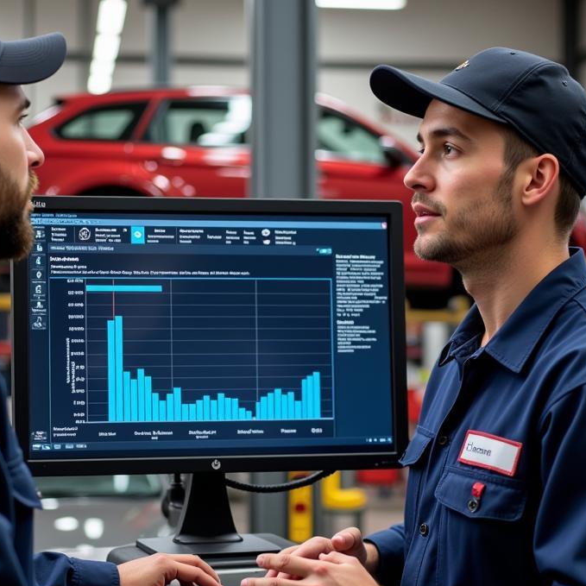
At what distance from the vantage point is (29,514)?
1204mm

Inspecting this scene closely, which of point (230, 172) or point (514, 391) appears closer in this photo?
point (514, 391)

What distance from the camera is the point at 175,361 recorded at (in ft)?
6.14

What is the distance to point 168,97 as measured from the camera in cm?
743

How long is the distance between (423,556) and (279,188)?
2893 millimetres

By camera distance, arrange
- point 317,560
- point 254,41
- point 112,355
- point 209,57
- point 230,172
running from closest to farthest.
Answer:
point 317,560 < point 112,355 < point 254,41 < point 230,172 < point 209,57

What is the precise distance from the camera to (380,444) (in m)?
1.94

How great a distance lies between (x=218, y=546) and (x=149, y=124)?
18.6 feet

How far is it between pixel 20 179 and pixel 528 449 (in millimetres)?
780

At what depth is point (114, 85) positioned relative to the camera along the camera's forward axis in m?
13.1

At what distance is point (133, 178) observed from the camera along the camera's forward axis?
7042mm

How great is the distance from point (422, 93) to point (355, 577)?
813mm

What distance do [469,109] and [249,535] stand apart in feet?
2.89

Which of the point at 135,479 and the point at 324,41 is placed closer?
the point at 135,479

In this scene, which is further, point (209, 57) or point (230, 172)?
point (209, 57)

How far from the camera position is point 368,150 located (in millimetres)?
7577

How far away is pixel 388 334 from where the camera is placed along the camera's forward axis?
1.96 meters

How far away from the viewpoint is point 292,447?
190 centimetres

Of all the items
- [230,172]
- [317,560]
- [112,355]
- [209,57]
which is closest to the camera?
[317,560]

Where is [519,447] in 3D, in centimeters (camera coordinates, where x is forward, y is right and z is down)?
(151, 32, 22)

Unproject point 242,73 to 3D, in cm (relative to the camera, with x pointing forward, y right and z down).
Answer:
(1327, -63, -269)

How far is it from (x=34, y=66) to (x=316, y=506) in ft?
11.1

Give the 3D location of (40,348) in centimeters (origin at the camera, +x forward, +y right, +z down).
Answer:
(181, -43, 9)
